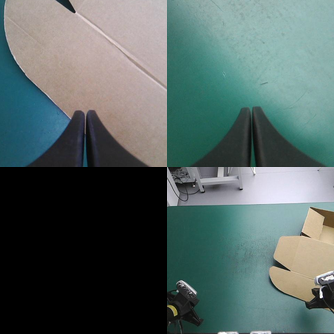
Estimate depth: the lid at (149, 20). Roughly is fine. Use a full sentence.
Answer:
The image puts the lid at (149, 20) at a depth of 0.20 m.
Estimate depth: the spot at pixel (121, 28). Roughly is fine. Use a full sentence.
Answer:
The image puts the spot at pixel (121, 28) at a depth of 0.21 m.
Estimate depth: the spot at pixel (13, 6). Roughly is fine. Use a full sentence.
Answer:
The image puts the spot at pixel (13, 6) at a depth of 0.24 m.
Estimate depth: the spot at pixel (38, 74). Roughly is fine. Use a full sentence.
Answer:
The image puts the spot at pixel (38, 74) at a depth of 0.23 m.
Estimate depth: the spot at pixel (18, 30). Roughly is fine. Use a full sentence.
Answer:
The image puts the spot at pixel (18, 30) at a depth of 0.24 m.
